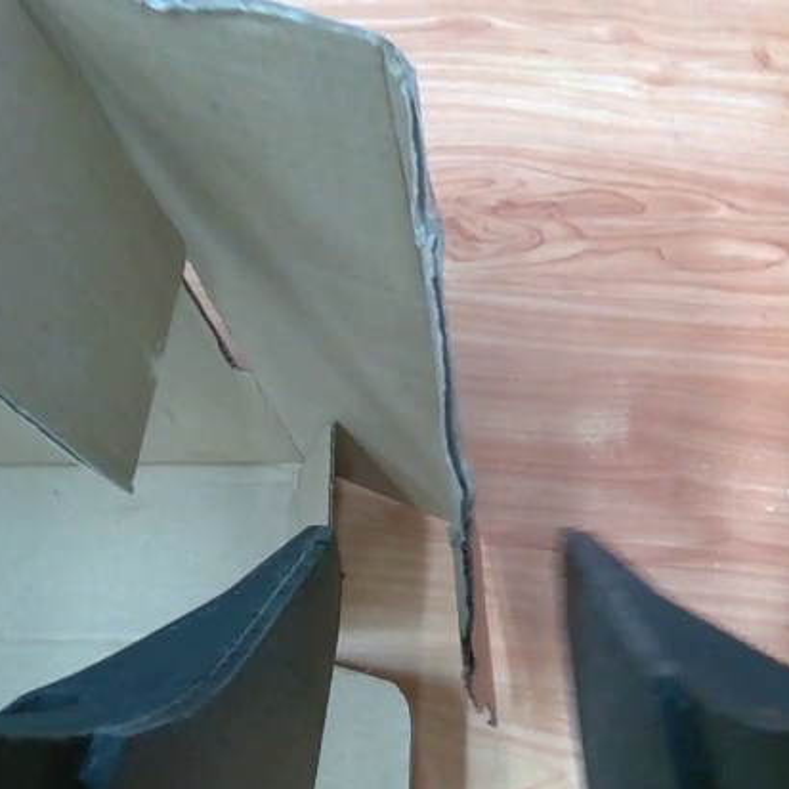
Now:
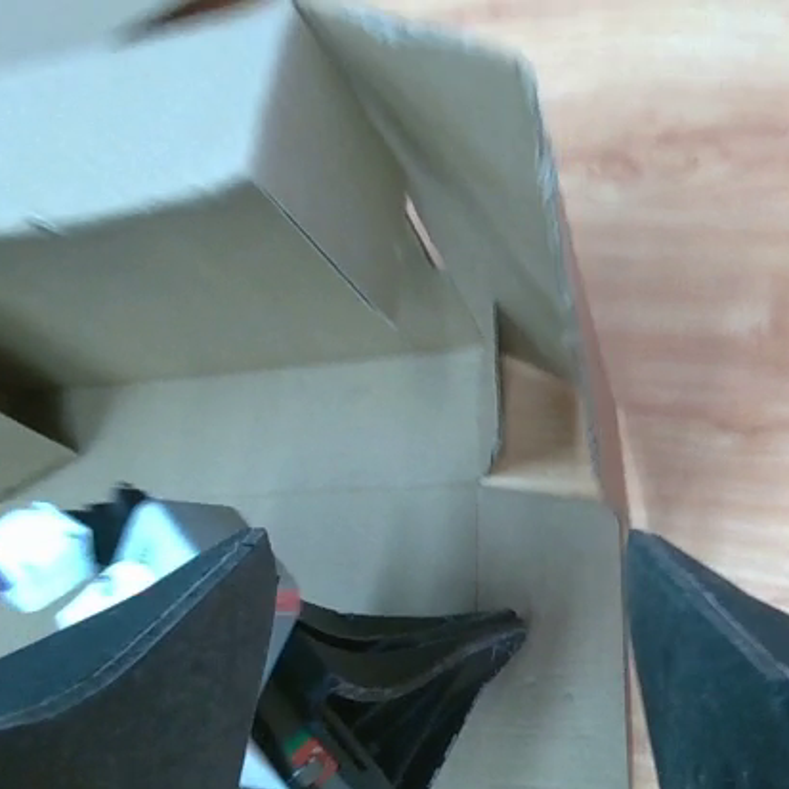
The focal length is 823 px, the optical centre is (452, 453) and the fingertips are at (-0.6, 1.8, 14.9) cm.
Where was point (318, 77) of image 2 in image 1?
[16, 70]
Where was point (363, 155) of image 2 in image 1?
[98, 197]
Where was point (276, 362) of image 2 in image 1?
[16, 461]
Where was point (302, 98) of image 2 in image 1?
out of view
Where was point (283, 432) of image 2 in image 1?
[27, 554]
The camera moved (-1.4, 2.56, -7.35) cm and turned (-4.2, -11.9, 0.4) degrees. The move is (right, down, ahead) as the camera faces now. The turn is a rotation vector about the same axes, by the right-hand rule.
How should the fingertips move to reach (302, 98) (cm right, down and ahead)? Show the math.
In image 1: out of view, so can't triangulate
Depth ~ 20.5 cm
Right of the camera = (x - centre x) * depth / focal length = (302 - 452) * 20.5 / 823 = -3.7 cm
Down from the camera = (y - centre y) * depth / focal length = (98 - 453) * 20.5 / 823 = -8.8 cm
From the fingertips = (right, down, depth) - fingertips = (-3.7, -8.8, 20.5) - (-0.6, 1.8, 14.9) = (-3.1, -10.6, 5.6) cm
Would closing now pinch that exact spot? no
